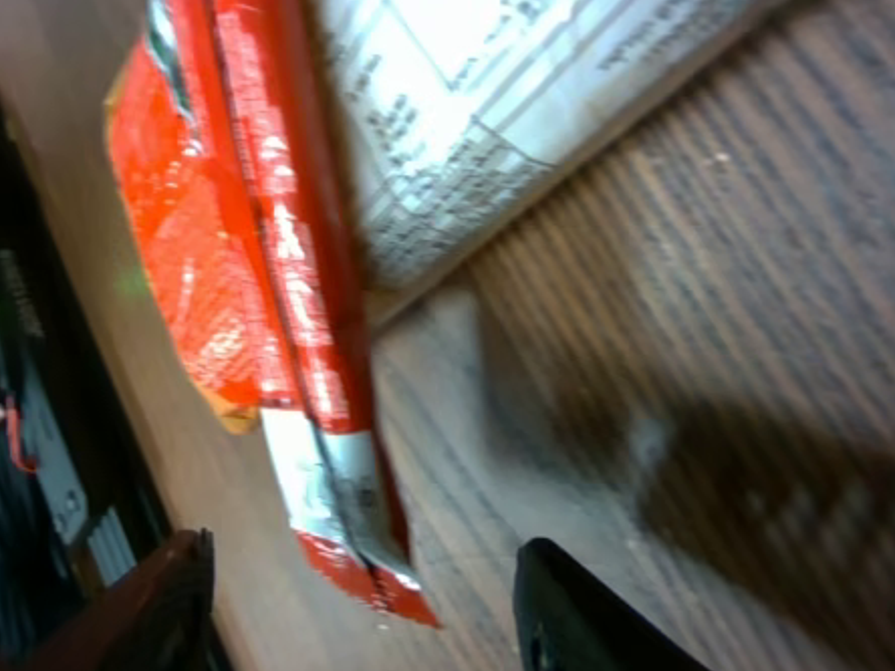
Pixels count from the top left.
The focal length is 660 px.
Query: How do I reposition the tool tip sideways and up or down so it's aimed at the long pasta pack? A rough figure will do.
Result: 2 centimetres to the left / 6 centimetres up
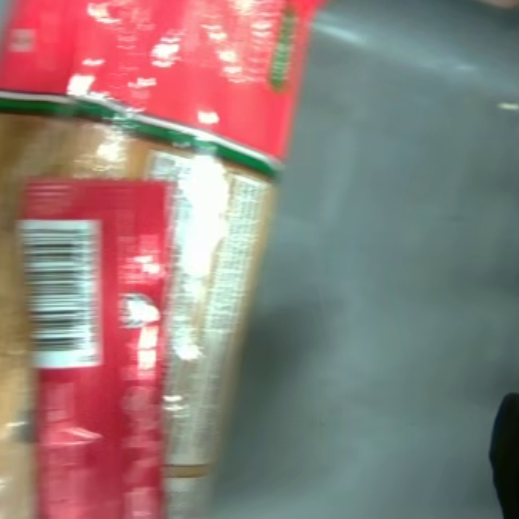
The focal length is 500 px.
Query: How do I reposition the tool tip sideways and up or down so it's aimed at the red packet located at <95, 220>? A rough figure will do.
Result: 3 centimetres to the left / 3 centimetres up
